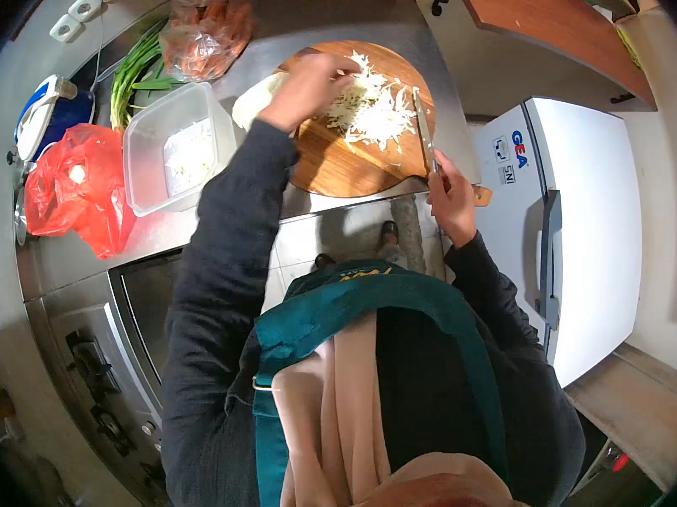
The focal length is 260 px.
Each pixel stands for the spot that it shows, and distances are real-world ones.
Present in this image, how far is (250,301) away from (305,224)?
1.006 m

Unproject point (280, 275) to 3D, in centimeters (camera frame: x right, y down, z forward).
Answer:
(-29.7, 11.1, 131.1)

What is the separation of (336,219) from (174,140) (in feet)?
3.017

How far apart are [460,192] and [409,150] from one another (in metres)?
0.141

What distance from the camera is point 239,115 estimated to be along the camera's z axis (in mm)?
313

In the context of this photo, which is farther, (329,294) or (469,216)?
(469,216)

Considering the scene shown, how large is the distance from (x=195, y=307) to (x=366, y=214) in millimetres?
1103

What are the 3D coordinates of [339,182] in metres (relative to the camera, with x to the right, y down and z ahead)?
(0.001, -0.113, 0.407)

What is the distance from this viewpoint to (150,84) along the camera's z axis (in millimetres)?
375

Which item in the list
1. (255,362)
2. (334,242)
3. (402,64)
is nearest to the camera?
(255,362)

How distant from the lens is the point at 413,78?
0.379 metres

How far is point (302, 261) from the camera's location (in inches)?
51.05

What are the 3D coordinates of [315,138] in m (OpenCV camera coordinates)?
(-0.039, -0.188, 0.397)

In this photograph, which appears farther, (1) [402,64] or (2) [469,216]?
(1) [402,64]

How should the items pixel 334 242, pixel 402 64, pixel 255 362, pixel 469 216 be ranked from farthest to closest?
pixel 334 242 → pixel 402 64 → pixel 469 216 → pixel 255 362

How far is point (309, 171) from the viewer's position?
1.325 ft

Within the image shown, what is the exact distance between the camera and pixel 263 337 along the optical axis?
0.241 meters

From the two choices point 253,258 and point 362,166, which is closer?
point 253,258

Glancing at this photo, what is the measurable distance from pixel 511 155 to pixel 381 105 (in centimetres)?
43.3

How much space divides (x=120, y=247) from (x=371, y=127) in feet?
1.856

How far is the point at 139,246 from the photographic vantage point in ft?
1.411

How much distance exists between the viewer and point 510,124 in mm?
518

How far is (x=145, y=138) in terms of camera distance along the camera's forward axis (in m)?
0.407
